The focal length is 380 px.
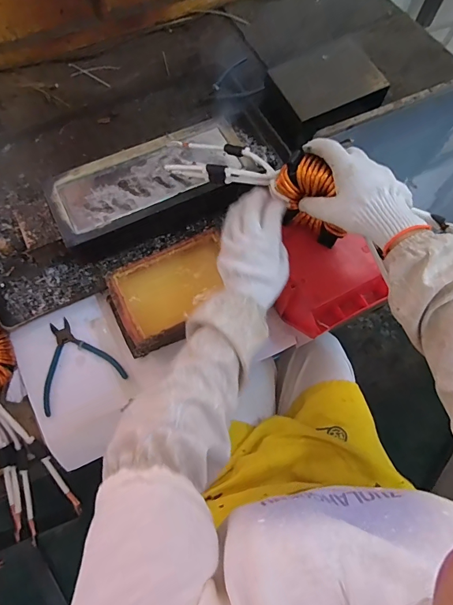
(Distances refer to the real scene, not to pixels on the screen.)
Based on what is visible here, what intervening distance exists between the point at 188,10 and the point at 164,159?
1.778 ft

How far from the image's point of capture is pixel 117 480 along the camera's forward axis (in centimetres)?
32.5

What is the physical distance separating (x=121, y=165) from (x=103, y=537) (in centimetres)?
55.8

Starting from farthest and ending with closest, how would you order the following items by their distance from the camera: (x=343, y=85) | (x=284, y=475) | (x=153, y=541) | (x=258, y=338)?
(x=343, y=85)
(x=284, y=475)
(x=258, y=338)
(x=153, y=541)

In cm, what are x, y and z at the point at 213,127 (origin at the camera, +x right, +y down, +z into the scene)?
(-2.4, -31.6, 68.6)

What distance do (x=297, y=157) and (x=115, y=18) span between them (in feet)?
2.250

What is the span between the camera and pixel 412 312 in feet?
1.292

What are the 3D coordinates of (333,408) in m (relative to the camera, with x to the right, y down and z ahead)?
(0.171, 0.168, 0.615)

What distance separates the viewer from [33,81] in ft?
2.737

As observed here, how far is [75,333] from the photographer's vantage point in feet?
2.041

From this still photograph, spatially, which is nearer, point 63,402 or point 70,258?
point 63,402

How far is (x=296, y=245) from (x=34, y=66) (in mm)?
744

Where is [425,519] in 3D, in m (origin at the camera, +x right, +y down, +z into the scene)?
(0.141, 0.153, 0.276)

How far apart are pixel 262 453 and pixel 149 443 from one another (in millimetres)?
247

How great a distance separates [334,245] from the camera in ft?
1.881

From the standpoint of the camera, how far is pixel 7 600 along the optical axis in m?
0.606

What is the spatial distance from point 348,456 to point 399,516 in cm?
29.1

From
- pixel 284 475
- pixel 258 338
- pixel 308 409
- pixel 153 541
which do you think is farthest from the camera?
pixel 308 409

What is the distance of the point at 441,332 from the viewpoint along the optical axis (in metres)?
0.390

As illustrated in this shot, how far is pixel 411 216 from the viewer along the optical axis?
420 mm

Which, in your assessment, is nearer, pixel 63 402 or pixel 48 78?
pixel 63 402

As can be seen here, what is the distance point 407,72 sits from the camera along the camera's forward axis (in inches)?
35.26
